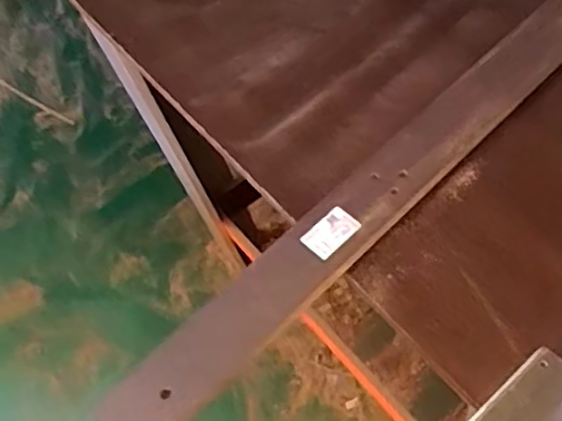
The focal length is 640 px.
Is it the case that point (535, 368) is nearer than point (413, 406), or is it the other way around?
point (535, 368)

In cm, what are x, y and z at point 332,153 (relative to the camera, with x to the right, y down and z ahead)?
(7.0, -7.1, 81.5)

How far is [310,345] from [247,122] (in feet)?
2.675

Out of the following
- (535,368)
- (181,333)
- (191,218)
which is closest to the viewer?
(535,368)

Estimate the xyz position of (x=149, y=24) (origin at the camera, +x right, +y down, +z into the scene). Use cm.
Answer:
(-17.2, -25.7, 97.1)

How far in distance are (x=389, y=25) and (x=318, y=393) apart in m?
0.920

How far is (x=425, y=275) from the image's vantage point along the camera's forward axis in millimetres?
685

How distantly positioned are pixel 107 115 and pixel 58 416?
880 mm

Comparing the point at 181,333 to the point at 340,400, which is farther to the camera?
the point at 340,400

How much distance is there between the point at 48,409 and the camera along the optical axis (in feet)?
5.604

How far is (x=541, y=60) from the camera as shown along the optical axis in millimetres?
803

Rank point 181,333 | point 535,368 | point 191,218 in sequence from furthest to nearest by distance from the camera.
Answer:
point 191,218
point 181,333
point 535,368

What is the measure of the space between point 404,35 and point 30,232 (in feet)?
4.439

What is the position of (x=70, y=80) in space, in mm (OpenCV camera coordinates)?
(-617, -392, 2168)

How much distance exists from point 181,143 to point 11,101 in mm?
923

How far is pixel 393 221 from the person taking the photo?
2.349 ft

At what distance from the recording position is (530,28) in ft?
2.692

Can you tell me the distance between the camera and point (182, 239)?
1.736m

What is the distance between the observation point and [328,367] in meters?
1.506

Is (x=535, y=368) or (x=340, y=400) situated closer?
(x=535, y=368)

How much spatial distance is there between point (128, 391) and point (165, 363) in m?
0.043

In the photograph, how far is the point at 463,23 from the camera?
2.939ft

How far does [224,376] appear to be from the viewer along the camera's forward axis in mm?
661
